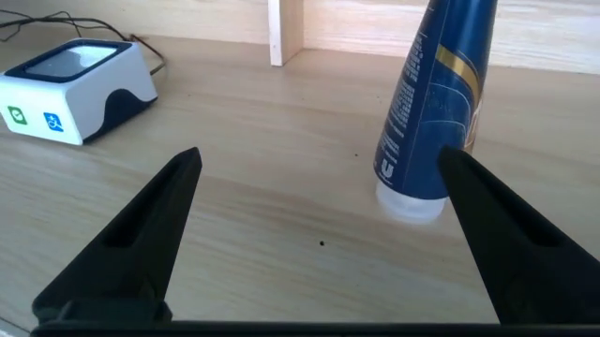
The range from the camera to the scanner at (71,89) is 267mm.
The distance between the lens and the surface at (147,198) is 89mm.
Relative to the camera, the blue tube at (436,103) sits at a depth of 148mm.
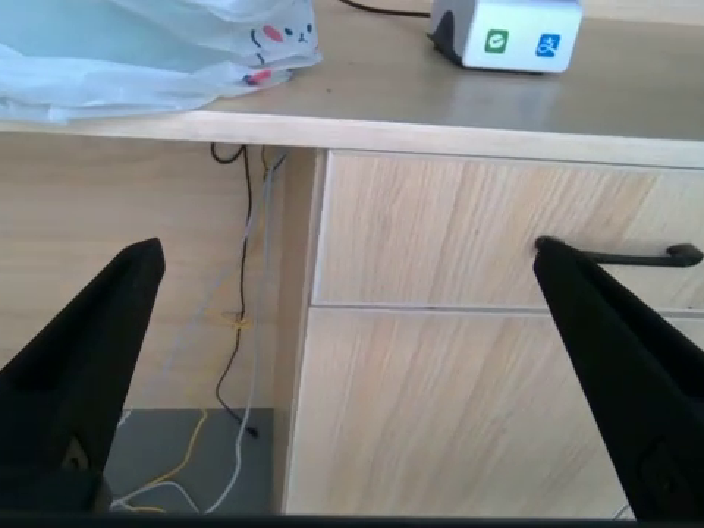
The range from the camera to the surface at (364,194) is 323mm.
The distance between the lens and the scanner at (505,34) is 402mm.
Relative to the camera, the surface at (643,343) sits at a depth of 98mm.
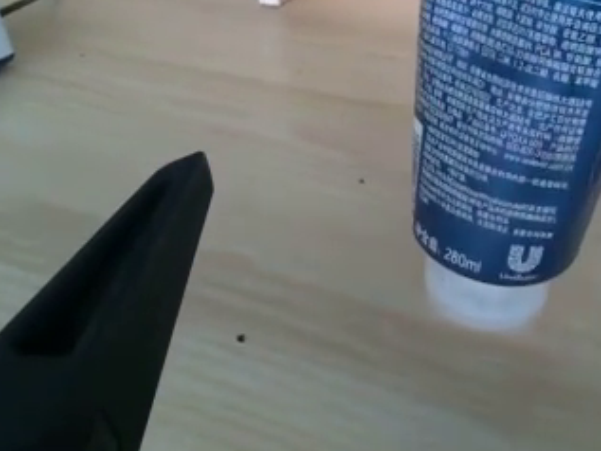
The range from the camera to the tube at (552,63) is 145mm.
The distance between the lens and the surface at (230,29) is 461mm.
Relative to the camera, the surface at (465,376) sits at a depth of 204mm.
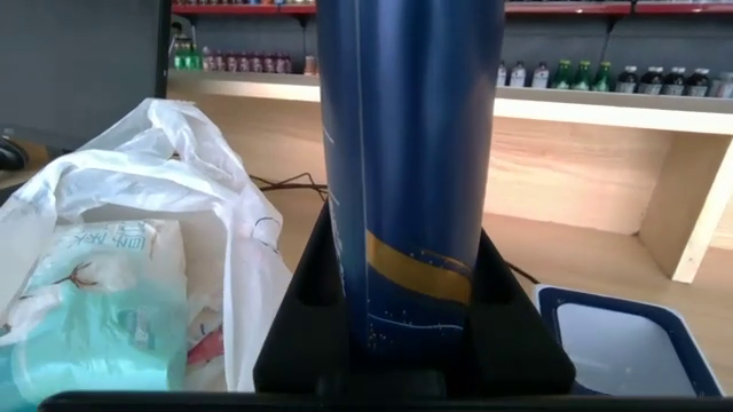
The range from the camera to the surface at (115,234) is 316mm.
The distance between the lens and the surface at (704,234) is 381mm.
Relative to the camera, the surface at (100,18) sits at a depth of 388mm.
